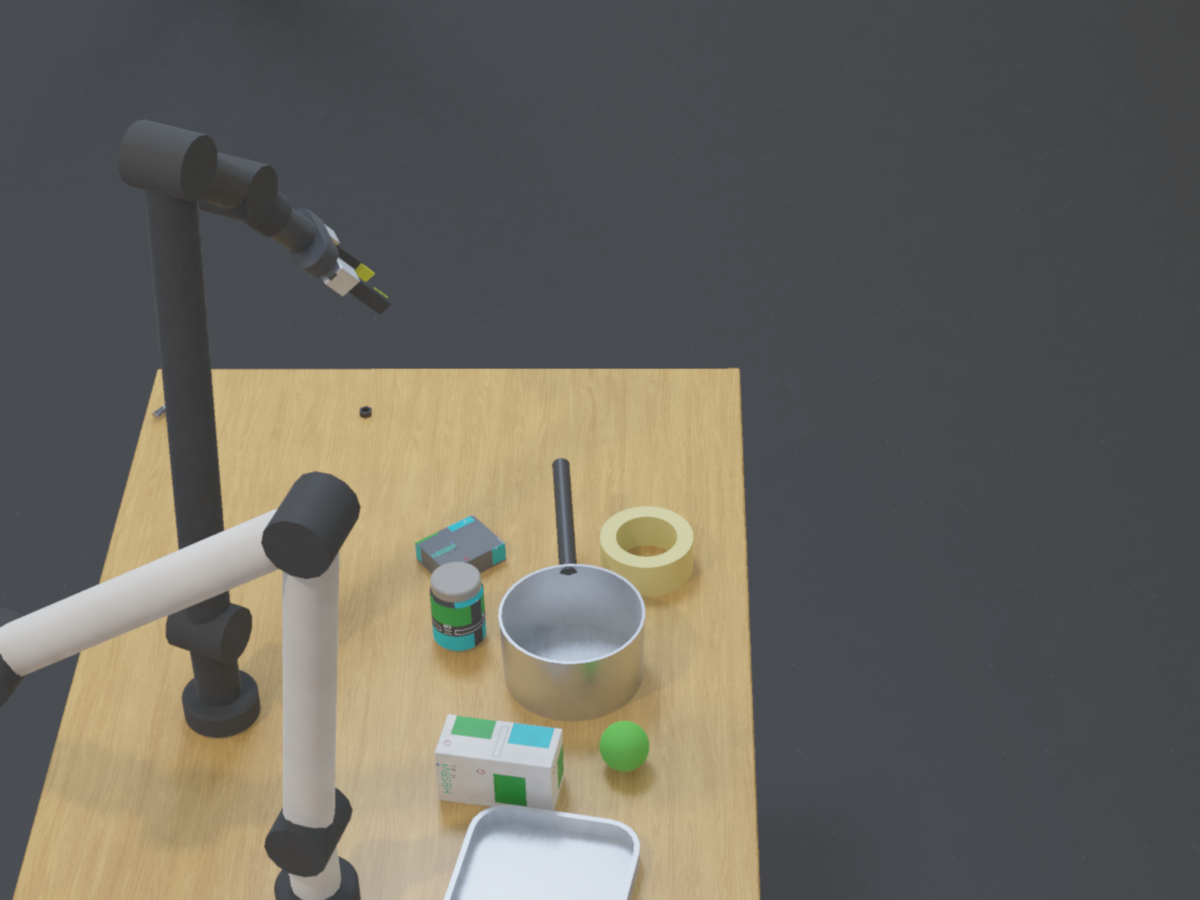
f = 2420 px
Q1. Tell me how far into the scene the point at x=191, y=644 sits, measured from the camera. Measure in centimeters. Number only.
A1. 271

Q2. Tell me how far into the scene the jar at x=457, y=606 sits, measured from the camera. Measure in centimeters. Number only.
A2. 284

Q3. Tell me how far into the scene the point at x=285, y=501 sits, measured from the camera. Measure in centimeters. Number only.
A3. 222

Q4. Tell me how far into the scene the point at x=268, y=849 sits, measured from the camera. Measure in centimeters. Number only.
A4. 250

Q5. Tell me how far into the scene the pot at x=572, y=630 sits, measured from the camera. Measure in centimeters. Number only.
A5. 291

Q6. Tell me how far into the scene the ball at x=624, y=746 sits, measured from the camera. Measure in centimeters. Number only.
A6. 270

